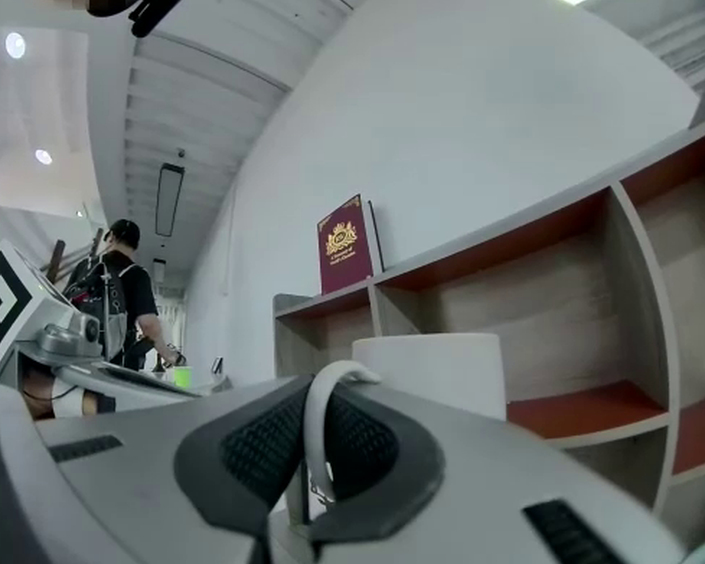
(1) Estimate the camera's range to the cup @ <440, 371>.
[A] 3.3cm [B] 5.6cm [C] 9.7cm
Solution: C
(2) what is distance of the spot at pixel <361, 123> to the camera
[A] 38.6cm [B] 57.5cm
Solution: B
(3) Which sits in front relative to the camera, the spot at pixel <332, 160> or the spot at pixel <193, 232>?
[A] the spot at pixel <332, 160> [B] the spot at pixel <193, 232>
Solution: A
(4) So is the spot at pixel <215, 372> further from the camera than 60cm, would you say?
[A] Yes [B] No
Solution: A
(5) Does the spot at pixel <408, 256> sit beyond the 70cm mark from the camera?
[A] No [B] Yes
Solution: A
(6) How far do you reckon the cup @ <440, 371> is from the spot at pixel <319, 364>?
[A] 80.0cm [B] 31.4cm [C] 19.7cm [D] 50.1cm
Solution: D
